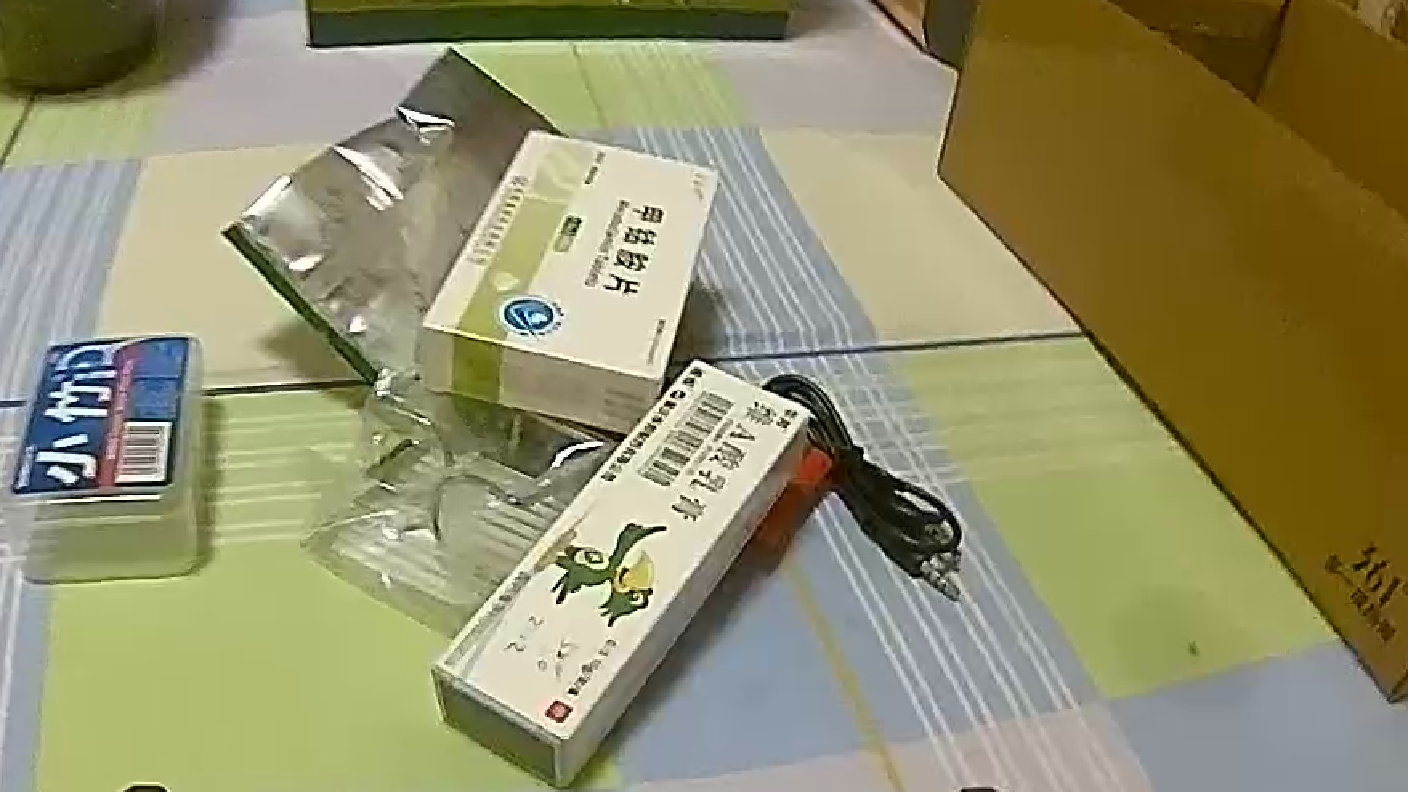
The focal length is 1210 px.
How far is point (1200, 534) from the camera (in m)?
0.38
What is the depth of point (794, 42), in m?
0.65
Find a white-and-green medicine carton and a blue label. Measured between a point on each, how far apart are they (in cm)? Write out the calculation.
White-and-green medicine carton: pixel (557, 311), depth ≈ 34.8 cm
Blue label: pixel (103, 427), depth ≈ 33.1 cm
Offset in the image plane ≈ 13.6 cm
Depth offset = 34.8 - 33.1 = 1.7 cm
Straight-line distance = sqrt(offset in the image plane^2 + depth offset^2) = sqrt(13.6^2 + 1.7^2) = 13.7 cm
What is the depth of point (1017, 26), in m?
0.46
